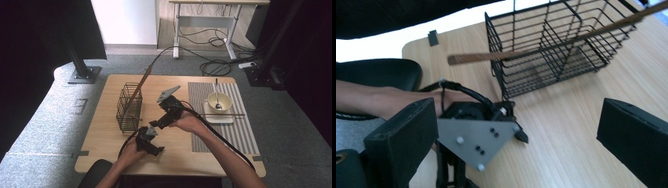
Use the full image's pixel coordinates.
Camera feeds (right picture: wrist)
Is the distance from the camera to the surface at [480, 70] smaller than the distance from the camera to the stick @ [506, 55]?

no

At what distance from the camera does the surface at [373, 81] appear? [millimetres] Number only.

317

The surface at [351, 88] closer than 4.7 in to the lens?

no

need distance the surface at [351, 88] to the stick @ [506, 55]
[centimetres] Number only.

22.4

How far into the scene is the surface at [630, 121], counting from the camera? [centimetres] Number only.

7.1

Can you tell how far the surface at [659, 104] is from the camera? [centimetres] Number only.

29.7

